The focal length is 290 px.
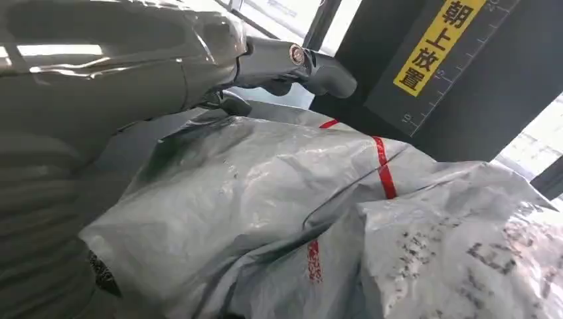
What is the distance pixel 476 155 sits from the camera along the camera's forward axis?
0.197 m

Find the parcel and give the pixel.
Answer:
(299, 226)
